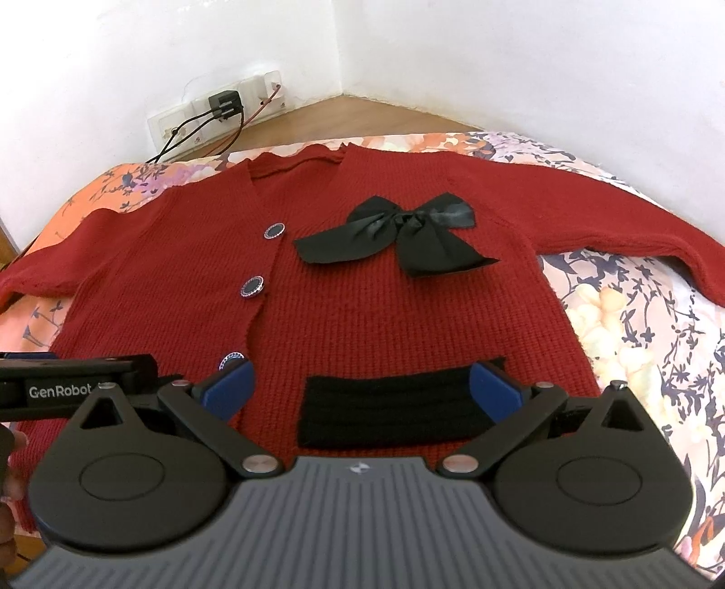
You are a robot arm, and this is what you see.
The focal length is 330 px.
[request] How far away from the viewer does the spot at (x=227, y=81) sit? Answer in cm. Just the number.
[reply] 50.8
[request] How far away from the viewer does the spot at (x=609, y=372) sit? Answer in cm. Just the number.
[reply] 17.7
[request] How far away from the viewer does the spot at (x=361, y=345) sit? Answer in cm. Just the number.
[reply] 20.7
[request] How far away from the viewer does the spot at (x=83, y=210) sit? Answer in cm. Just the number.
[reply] 39.1
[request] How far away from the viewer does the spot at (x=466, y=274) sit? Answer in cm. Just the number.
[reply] 23.5
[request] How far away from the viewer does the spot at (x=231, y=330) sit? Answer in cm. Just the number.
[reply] 22.1
